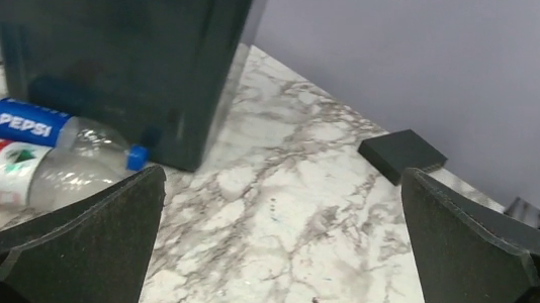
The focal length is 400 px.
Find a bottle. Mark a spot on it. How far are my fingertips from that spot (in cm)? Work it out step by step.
Where the fingertips would meet: pixel (282, 177), depth ≈ 14.9 cm
Bottle: pixel (41, 178), depth ≈ 39.6 cm
Forward = object depth - fingertip depth = 39.6 - 14.9 = 24.7 cm
Right of the fingertips ≈ -25.4 cm
Down from the fingertips ≈ 3.3 cm
Straight-line distance = √(forward² + right² + down²) = √(24.7² + (-25.4)² + 3.3²) = 35.6 cm
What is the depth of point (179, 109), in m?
0.471
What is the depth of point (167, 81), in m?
0.448
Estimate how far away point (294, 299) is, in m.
0.432
